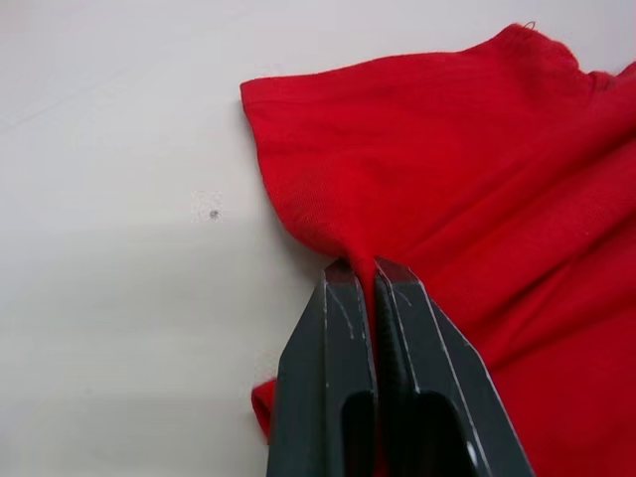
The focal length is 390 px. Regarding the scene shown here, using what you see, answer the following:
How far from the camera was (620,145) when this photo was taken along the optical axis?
0.379ft

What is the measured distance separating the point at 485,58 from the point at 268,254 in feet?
0.366

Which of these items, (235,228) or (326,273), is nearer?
(326,273)

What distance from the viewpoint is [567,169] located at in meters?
0.111

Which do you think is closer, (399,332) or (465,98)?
(399,332)

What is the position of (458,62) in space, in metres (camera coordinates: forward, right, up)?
(0.145, 0.053, 0.066)

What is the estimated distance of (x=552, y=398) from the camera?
0.083 m

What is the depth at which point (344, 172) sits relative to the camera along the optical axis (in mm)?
113

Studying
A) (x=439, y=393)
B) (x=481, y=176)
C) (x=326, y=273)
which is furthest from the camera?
(x=481, y=176)

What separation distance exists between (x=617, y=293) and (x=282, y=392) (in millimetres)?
86

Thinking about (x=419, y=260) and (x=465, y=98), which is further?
(x=465, y=98)

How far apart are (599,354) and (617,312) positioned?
13 mm

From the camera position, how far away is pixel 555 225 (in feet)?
0.328

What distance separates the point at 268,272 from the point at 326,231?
0.027 metres

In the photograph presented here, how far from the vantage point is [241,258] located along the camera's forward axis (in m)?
0.117

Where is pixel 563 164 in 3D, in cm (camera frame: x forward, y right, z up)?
(11.1, 7.0, 2.1)

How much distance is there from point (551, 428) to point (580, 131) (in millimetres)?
87

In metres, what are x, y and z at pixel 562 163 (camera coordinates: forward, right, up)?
(0.111, 0.070, 0.021)

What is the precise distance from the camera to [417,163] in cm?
12.2

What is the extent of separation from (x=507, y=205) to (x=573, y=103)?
5.6 centimetres

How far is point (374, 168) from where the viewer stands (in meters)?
0.118

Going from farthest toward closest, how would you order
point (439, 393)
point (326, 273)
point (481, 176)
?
point (481, 176) > point (326, 273) > point (439, 393)

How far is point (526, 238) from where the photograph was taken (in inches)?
3.91
